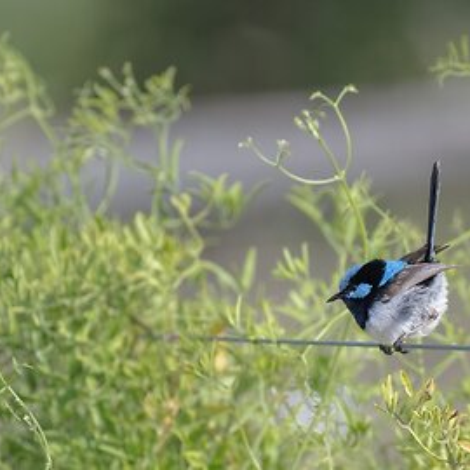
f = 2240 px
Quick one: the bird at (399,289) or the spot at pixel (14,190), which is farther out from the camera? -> the spot at pixel (14,190)
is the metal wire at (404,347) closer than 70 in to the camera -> yes
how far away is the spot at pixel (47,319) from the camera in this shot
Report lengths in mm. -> roughly 1465 mm
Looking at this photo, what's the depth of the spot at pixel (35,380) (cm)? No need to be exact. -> roughly 146 cm
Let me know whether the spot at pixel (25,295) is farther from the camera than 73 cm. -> yes
